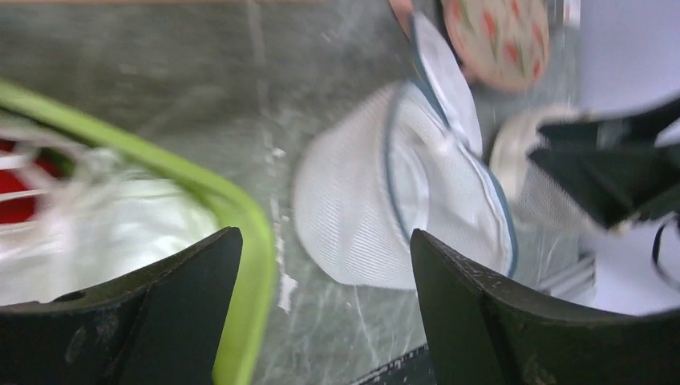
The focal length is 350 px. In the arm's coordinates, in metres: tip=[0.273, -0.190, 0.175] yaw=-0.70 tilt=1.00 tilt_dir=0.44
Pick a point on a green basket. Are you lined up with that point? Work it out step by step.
Green basket: pixel (239, 212)
Going straight down, the gripper lands at: (255, 218)
Error right in the image: about -0.009 m
Error up in the image: about 0.004 m
Image right, in the arm's axes = (cos(yaw), sin(yaw)) = (cos(-0.70), sin(-0.70)) = (0.765, -0.644)
Image up, in the arm's axes = (-sin(yaw), cos(yaw)) = (0.644, 0.765)
Move = error right * image right + error up * image up = -0.009 * (0.765, -0.644) + 0.004 * (0.644, 0.765) = (-0.004, 0.009) m
New position = tip + move = (0.273, -0.190) + (-0.004, 0.009) = (0.269, -0.181) m
Length of the move = sqrt((-0.004)^2 + 0.009^2) = 0.010 m
Lined up (within 0.02 m)? 0.010 < 0.02, so yes
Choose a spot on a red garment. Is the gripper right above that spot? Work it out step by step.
Red garment: pixel (18, 208)
Going straight down, the gripper lands at: (255, 218)
Error right in the image: about -0.117 m
Error up in the image: about 0.009 m
Image right, in the arm's axes = (cos(yaw), sin(yaw)) = (cos(-0.70), sin(-0.70)) = (0.765, -0.644)
Image up, in the arm's axes = (-sin(yaw), cos(yaw)) = (0.644, 0.765)
Move = error right * image right + error up * image up = -0.117 * (0.765, -0.644) + 0.009 * (0.644, 0.765) = (-0.084, 0.082) m
New position = tip + move = (0.273, -0.190) + (-0.084, 0.082) = (0.189, -0.108) m
Length of the move = sqrt((-0.084)^2 + 0.082^2) = 0.117 m
Lined up (within 0.02 m)? 0.117 >= 0.02, so no
